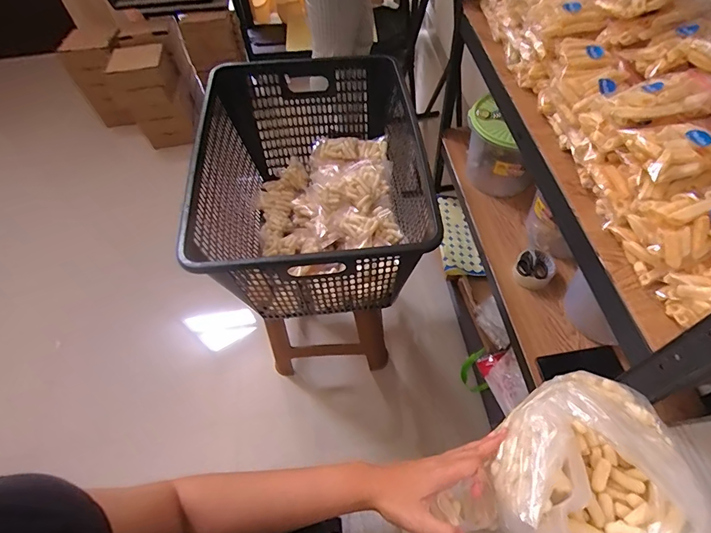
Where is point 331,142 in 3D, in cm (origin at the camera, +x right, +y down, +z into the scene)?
(-6.4, -33.7, 111.9)

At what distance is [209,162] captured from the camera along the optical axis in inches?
34.44

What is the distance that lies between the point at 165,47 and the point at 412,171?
1.609 m

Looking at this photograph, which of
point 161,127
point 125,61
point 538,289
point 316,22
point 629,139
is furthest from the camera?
point 161,127

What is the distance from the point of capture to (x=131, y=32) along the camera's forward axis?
195.8cm

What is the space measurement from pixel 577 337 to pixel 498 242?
0.944 feet

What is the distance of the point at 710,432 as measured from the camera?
499mm

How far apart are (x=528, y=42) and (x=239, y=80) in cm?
67.3

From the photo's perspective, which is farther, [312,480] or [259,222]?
[259,222]

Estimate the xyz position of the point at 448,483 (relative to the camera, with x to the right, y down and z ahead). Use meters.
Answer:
(0.091, 0.213, 0.396)

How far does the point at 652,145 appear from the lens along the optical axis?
1.608 feet

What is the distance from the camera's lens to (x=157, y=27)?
202.7 centimetres

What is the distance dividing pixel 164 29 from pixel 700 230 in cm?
235.7

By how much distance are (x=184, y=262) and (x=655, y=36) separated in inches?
31.50

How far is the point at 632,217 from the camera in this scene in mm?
520

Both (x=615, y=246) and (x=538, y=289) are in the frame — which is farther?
(x=538, y=289)

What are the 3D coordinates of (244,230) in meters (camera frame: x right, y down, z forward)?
(-0.268, -0.086, 1.006)

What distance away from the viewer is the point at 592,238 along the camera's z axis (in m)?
0.564

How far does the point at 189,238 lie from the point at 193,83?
2.174 meters

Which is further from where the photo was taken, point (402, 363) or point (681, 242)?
point (402, 363)

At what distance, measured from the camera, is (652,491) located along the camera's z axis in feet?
1.281

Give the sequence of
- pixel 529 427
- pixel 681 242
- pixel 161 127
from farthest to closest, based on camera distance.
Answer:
pixel 161 127
pixel 681 242
pixel 529 427

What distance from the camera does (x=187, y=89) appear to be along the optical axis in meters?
2.450
